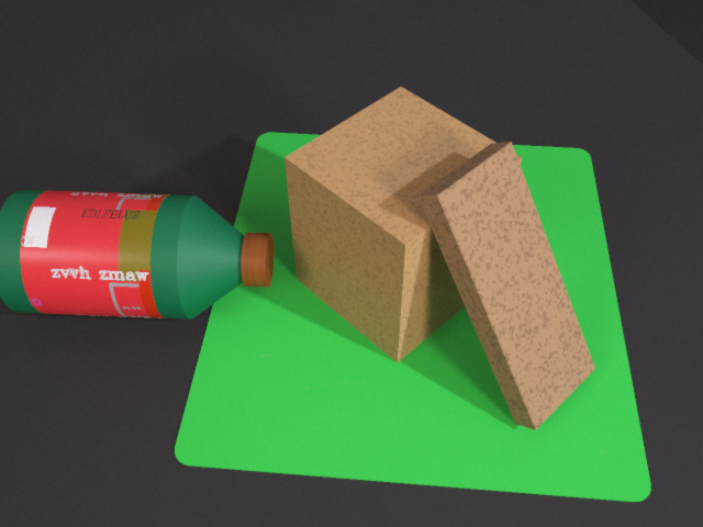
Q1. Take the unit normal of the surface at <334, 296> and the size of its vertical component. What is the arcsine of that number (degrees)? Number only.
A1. 0

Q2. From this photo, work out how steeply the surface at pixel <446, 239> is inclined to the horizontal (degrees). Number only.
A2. 90

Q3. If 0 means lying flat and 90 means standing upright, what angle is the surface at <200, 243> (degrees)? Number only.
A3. 44

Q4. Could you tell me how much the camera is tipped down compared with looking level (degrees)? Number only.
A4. 49

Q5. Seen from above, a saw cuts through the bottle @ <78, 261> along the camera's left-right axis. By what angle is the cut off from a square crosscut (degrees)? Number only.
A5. 86

